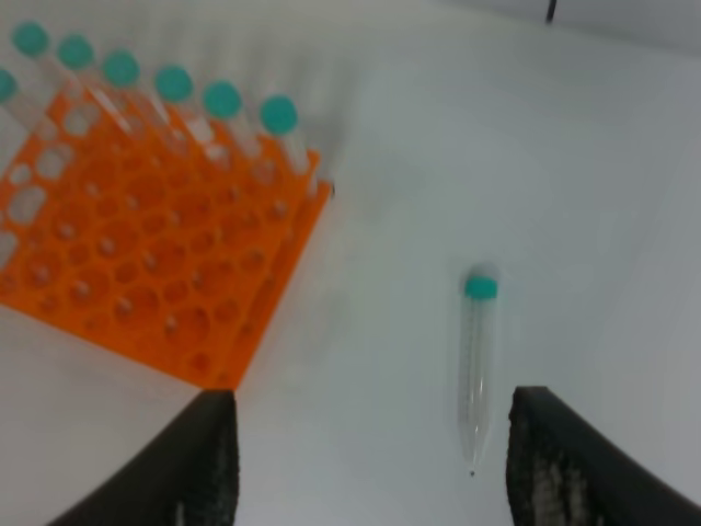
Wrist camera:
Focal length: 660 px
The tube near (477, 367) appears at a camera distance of 410 mm.
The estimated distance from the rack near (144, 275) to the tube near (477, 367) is 213 mm.
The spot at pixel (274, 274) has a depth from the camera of 429 mm.
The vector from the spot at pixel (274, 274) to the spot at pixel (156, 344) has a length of 85 mm.
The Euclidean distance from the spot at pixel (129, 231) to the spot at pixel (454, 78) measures 256 mm.
